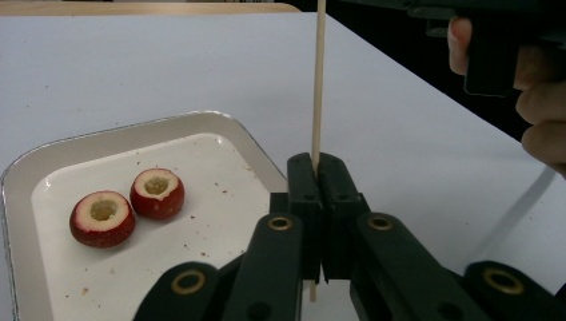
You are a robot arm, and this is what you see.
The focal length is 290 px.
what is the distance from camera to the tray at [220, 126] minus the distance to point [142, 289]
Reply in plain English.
Behind point [142, 289], at a greater camera distance, sits the tray at [220, 126], by 0.090m.
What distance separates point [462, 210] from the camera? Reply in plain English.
Point [462, 210] appears at a camera distance of 0.251m.
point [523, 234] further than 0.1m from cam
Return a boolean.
True
